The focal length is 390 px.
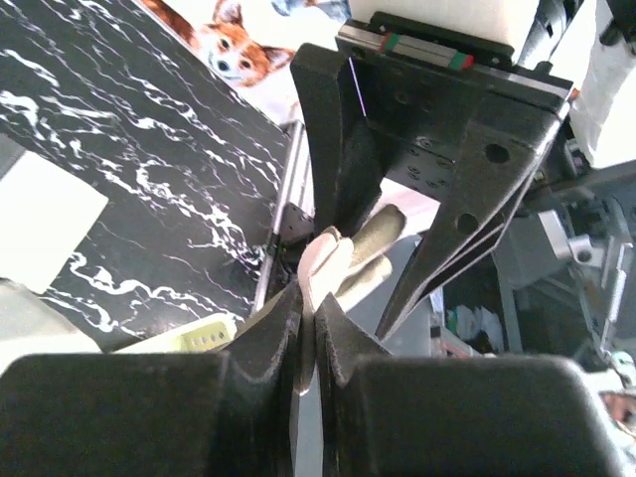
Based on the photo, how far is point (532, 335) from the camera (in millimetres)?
2890

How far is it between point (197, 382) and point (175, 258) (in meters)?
0.48

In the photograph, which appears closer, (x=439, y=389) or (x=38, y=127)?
(x=439, y=389)

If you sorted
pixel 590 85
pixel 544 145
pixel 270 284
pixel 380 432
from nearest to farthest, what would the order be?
pixel 380 432, pixel 544 145, pixel 590 85, pixel 270 284

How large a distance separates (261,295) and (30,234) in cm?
29.6

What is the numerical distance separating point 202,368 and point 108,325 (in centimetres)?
42.8

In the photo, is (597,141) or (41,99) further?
(41,99)

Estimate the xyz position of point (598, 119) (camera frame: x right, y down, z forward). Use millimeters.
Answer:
(223, -94, 297)

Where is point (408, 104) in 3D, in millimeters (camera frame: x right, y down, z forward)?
(37, -51, 144)

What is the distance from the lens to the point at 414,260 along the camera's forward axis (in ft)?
0.53

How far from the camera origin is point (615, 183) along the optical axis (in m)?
0.36

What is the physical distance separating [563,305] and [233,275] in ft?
10.30

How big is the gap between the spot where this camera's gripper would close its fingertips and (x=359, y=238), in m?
0.05

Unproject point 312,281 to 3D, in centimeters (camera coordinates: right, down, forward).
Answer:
(0.1, 1.4, 13.7)

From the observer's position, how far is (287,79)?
28.00 inches

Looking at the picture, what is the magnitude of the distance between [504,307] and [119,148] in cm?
330.7

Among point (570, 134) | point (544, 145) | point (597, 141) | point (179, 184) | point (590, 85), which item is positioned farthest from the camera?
point (179, 184)

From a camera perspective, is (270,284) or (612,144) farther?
(270,284)

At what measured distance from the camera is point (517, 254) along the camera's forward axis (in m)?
2.03

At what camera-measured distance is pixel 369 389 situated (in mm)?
34

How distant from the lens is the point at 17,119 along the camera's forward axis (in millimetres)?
396

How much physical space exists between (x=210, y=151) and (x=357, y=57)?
477mm

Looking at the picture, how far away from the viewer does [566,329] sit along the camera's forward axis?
2.80 m

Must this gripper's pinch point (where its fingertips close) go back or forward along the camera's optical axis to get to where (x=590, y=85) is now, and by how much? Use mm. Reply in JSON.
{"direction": "forward", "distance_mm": 130}

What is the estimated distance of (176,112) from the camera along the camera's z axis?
1.820ft

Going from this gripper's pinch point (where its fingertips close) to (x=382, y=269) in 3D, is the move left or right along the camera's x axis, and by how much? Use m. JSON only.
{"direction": "right", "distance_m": 0.038}

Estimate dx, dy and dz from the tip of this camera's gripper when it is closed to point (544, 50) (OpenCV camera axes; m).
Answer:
(0.092, -0.094, 0.001)
